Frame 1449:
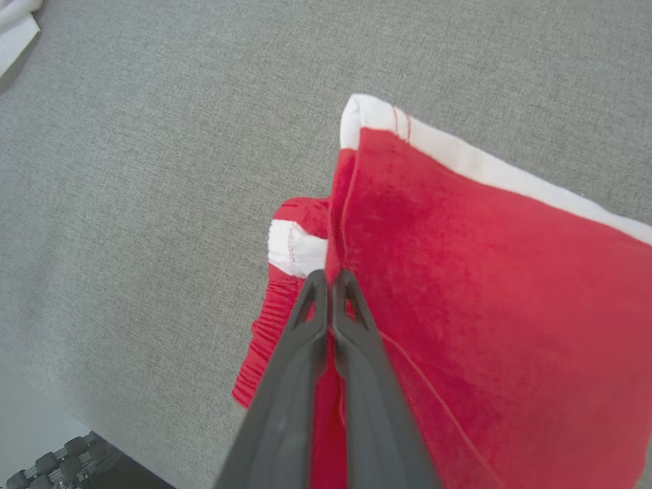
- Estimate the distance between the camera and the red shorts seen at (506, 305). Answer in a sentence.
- The photo places the red shorts seen at (506, 305) at a depth of 6.0 inches.
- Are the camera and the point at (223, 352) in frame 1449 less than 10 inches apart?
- Yes
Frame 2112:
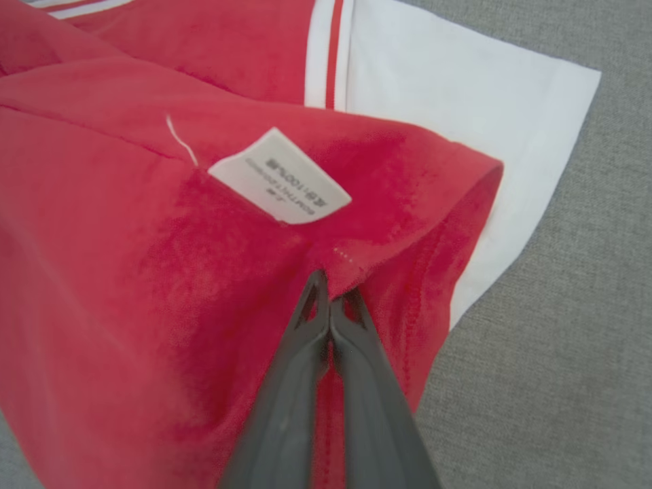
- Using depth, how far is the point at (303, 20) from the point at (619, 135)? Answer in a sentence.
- The real-world distance between the point at (303, 20) and the point at (619, 135) is approximately 5.5 inches.
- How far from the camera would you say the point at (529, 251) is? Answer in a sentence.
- The point at (529, 251) has a depth from the camera of 4.7 inches.
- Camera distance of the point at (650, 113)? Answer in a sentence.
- In camera coordinates, the point at (650, 113) has a depth of 5.0 inches.
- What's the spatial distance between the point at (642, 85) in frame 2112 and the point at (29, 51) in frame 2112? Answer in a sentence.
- The Euclidean distance from the point at (642, 85) in frame 2112 to the point at (29, 51) in frame 2112 measures 10.6 inches.
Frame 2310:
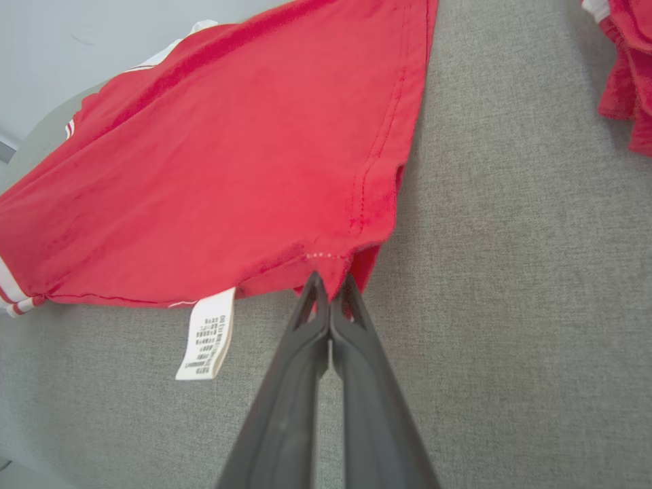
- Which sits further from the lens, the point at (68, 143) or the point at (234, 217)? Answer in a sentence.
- Between the point at (234, 217) and the point at (68, 143), the one lying at greater depth is the point at (68, 143).
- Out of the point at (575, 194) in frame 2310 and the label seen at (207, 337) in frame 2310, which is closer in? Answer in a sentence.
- Comparing how far the point at (575, 194) in frame 2310 and the label seen at (207, 337) in frame 2310 are from the camera, the nearer is the label seen at (207, 337) in frame 2310.
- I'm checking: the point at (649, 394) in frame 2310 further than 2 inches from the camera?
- Yes
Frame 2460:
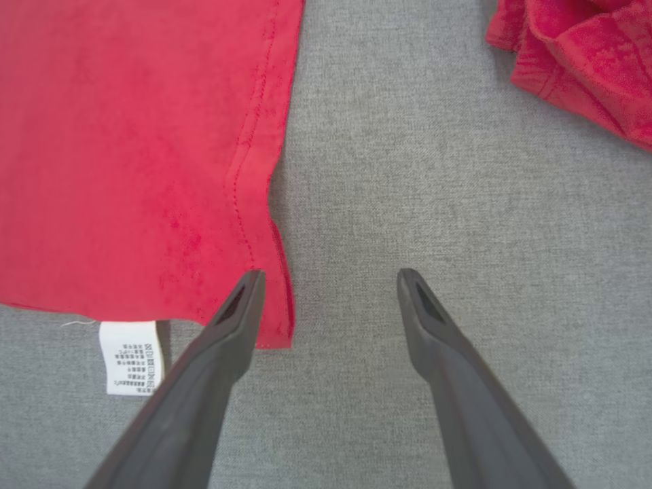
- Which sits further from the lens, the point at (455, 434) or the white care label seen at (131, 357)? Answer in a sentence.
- Seen from the camera, of the white care label seen at (131, 357) and the point at (455, 434) the further one is the white care label seen at (131, 357).
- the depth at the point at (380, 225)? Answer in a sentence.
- From the viewpoint of this photo, the point at (380, 225) is 5.4 inches away.
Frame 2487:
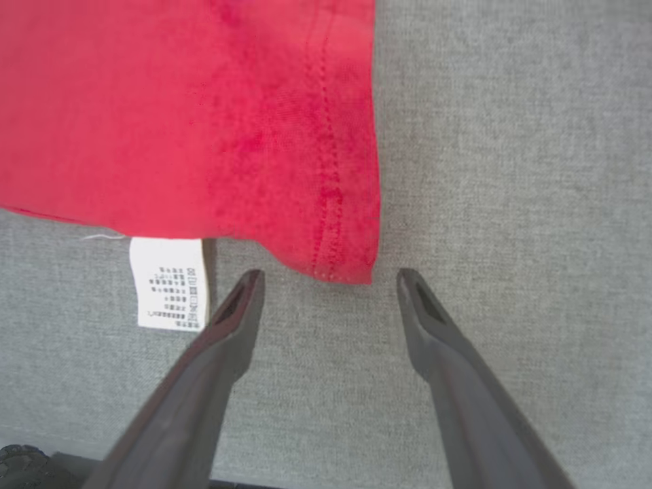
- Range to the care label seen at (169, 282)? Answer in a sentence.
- The care label seen at (169, 282) has a depth from the camera of 4.4 inches.
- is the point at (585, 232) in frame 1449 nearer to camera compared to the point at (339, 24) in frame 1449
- Yes
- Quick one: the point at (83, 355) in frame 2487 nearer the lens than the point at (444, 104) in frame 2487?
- No
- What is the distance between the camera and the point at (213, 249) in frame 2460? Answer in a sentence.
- The point at (213, 249) in frame 2460 has a depth from the camera of 5.5 inches.
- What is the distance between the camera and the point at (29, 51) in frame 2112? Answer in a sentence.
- The distance between the camera and the point at (29, 51) in frame 2112 comes out to 5.8 inches.
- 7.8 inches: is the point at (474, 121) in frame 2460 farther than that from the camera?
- No
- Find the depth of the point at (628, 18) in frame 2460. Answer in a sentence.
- The range from the camera to the point at (628, 18) in frame 2460 is 3.7 inches.
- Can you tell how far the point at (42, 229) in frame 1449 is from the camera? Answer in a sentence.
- The camera is separated from the point at (42, 229) in frame 1449 by 8.9 inches.
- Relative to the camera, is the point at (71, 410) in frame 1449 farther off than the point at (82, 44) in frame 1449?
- No
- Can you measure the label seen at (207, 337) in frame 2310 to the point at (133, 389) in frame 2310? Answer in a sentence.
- Measured point to point, the label seen at (207, 337) in frame 2310 and the point at (133, 389) in frame 2310 are 5.5 inches apart.
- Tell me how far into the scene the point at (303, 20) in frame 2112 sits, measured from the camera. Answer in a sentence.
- The distance between the camera and the point at (303, 20) in frame 2112 comes out to 5.7 inches.
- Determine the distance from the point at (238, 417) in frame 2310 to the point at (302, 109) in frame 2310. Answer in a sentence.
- The direct distance between the point at (238, 417) in frame 2310 and the point at (302, 109) in frame 2310 works out to 7.7 inches.
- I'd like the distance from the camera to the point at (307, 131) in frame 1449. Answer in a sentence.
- The z-distance from the camera to the point at (307, 131) in frame 1449 is 7.4 inches.
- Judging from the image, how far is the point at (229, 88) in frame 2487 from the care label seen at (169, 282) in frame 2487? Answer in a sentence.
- As the crow flies, the point at (229, 88) in frame 2487 to the care label seen at (169, 282) in frame 2487 is 2.6 inches.
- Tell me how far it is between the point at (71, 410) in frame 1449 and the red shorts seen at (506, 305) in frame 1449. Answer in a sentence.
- The distance of the point at (71, 410) in frame 1449 from the red shorts seen at (506, 305) in frame 1449 is about 10.3 inches.
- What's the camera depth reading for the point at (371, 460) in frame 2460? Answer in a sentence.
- The point at (371, 460) in frame 2460 sits 5.2 inches from the camera.
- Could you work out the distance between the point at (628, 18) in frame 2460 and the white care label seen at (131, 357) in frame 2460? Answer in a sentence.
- The straight-line distance between the point at (628, 18) in frame 2460 and the white care label seen at (131, 357) in frame 2460 is 8.4 inches.
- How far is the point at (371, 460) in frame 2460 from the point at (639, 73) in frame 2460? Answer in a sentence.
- The distance of the point at (371, 460) in frame 2460 from the point at (639, 73) in frame 2460 is about 6.8 inches.
